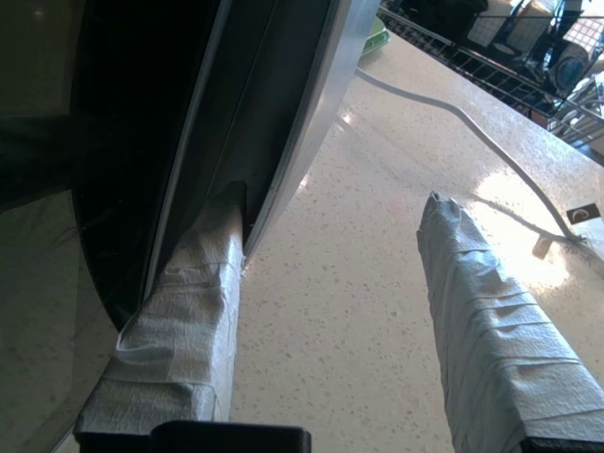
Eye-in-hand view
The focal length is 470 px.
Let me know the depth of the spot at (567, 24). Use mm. 958
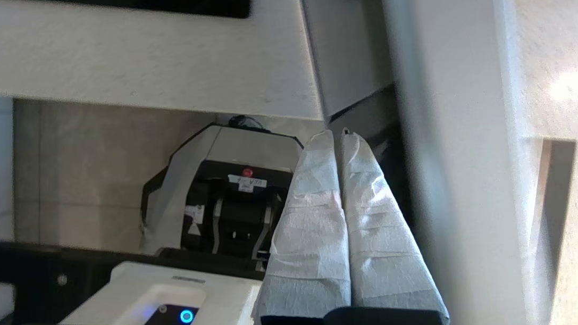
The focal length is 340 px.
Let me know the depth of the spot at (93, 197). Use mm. 1231
